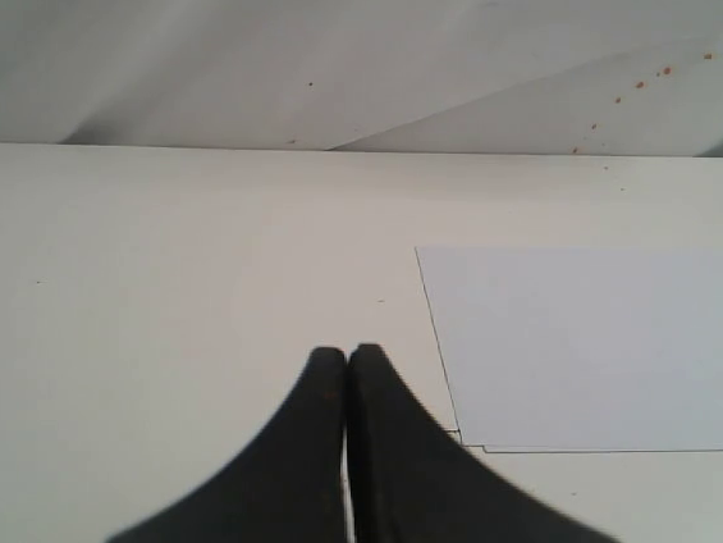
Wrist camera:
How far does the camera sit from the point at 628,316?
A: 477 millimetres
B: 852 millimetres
A
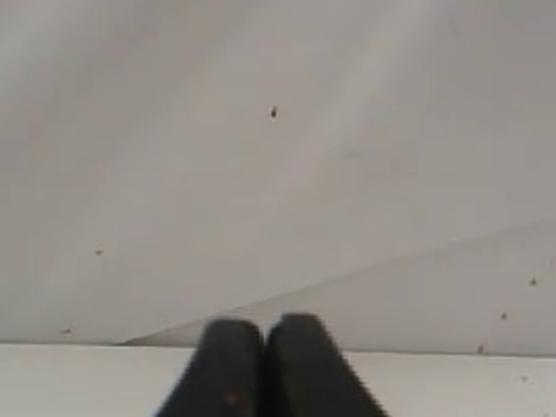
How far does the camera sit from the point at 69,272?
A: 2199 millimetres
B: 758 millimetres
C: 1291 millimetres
B
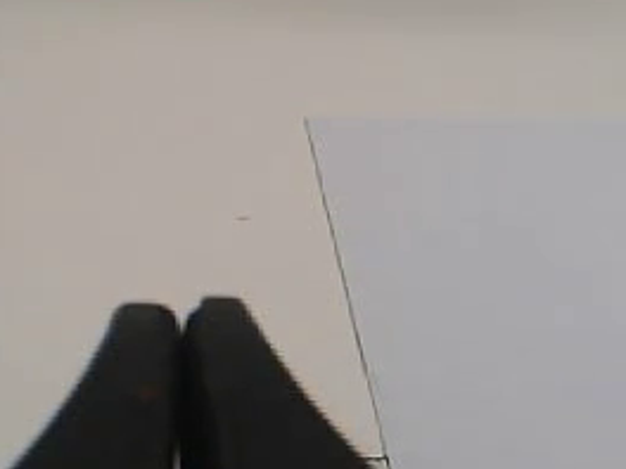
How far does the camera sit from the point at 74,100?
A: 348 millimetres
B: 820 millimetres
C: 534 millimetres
C
